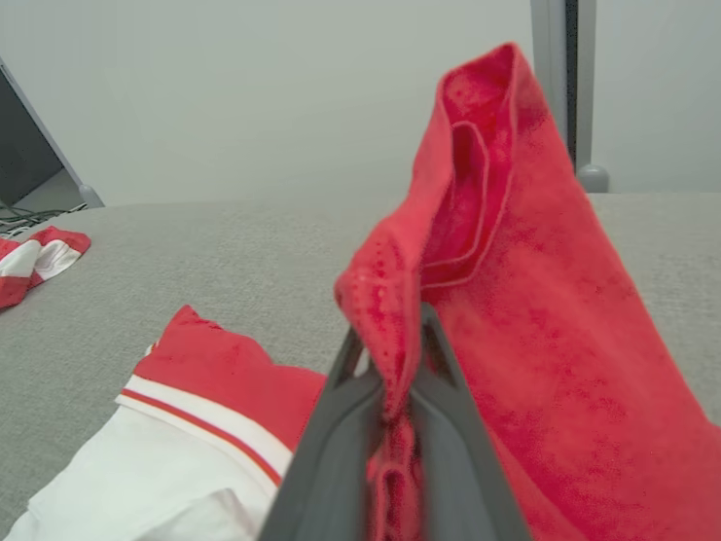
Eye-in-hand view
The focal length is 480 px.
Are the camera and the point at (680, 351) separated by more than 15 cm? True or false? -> True
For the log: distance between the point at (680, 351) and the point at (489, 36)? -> Around 46.3 cm
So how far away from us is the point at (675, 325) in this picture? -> Around 20.7 cm
